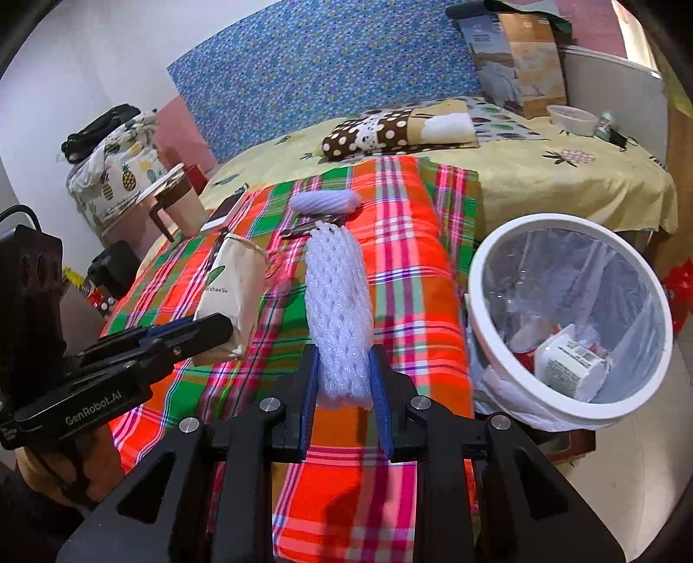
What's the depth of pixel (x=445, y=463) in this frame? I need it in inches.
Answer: roughly 2.0 inches
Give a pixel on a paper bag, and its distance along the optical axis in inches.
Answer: (x=234, y=295), 6.3 inches
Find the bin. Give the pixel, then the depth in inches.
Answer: (x=481, y=277), 8.6 inches
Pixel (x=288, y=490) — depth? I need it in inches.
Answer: roughly 5.4 inches
